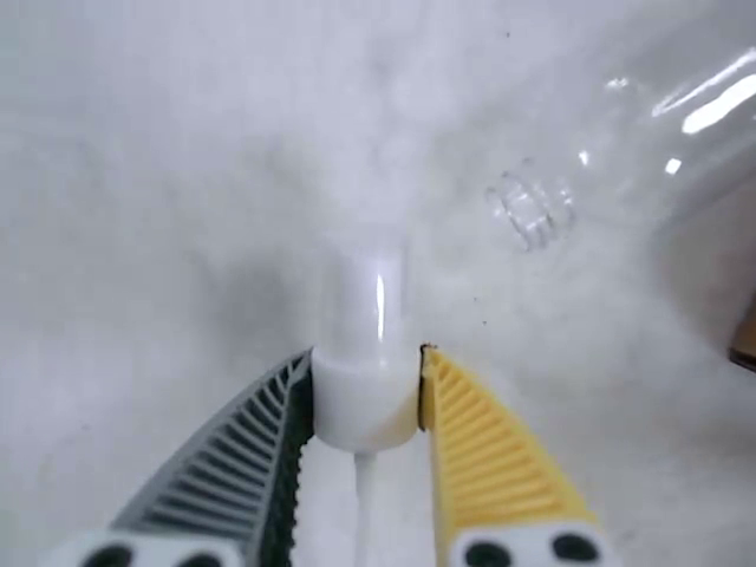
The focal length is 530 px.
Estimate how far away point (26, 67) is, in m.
0.141
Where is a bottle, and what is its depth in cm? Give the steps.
Position in the image: (631, 135)
Edges: (598, 43), (663, 227)
Size in pixels = √((663 − 598)² + (227 − 43)²) = 195 px
True size ≈ 5.6 cm
Distance from the camera = focal length × true size ÷ size in pixels = 530 × 5.6 ÷ 195 = 15.2 cm
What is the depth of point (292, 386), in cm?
11.2
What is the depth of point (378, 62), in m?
0.148
